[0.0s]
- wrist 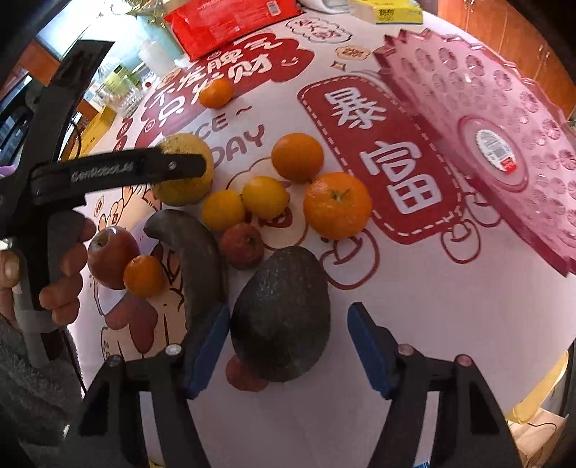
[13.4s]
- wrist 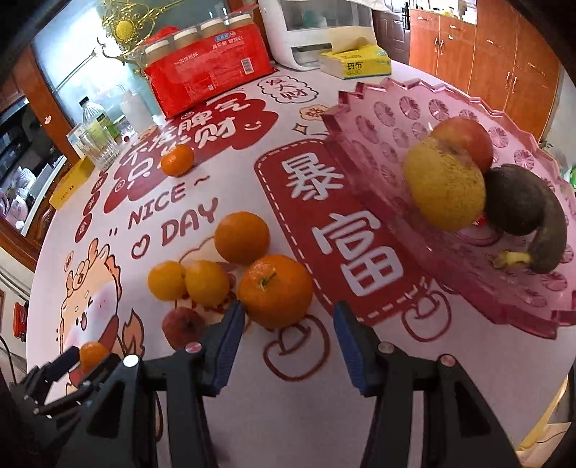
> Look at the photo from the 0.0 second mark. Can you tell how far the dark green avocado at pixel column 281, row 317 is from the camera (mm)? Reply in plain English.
Its depth is about 102 mm.
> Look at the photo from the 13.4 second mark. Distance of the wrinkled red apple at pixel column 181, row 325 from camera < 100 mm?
No.
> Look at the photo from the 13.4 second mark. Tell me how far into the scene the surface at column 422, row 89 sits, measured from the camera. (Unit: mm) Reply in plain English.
170 mm or so.
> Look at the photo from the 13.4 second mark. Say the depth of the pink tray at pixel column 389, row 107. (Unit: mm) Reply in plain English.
176 mm, roughly.
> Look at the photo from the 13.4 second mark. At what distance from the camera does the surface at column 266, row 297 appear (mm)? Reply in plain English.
116 mm or so.
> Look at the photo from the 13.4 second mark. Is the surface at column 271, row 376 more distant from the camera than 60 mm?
Yes.
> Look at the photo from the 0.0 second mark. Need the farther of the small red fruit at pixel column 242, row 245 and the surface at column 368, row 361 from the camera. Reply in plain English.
The small red fruit at pixel column 242, row 245 is the more distant one.
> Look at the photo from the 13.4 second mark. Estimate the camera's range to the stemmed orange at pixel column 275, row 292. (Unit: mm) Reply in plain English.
117 mm, roughly.
